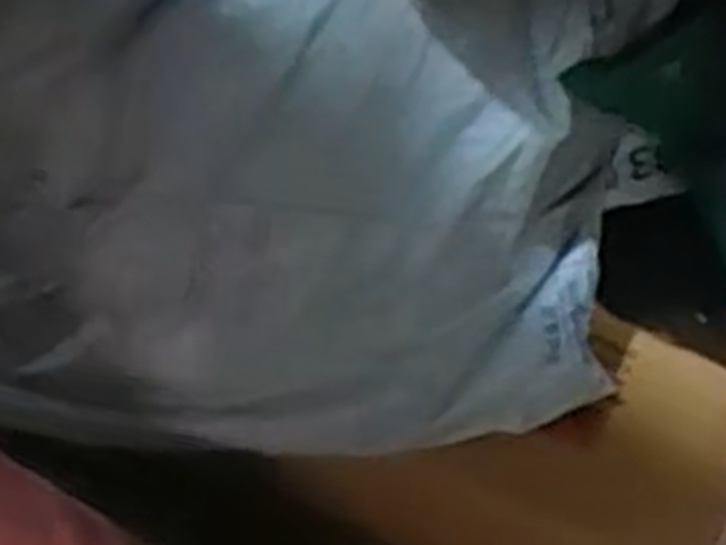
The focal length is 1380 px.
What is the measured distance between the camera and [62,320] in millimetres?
603

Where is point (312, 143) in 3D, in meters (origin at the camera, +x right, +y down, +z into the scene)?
(-0.021, -0.054, 0.581)

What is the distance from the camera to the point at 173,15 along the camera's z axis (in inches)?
22.35

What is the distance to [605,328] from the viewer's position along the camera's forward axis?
0.67 metres

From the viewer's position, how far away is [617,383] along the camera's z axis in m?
0.65

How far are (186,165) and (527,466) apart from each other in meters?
0.21

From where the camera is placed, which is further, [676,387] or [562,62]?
[676,387]

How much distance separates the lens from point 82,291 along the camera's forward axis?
0.60 meters

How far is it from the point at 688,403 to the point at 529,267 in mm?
107

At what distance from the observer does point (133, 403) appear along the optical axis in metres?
0.61

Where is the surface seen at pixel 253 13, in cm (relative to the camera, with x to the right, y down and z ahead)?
(-4.5, -10.7, 57.0)

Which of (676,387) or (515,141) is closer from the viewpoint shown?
(515,141)

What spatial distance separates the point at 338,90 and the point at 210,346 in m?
0.13

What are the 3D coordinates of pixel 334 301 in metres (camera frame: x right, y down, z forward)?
(-0.013, 0.013, 0.603)

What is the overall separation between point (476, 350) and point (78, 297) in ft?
0.58

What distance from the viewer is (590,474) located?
62.7 cm

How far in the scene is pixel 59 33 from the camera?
570mm

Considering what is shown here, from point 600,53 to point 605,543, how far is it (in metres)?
0.21

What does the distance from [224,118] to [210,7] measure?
0.152 ft

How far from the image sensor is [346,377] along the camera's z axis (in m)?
0.61
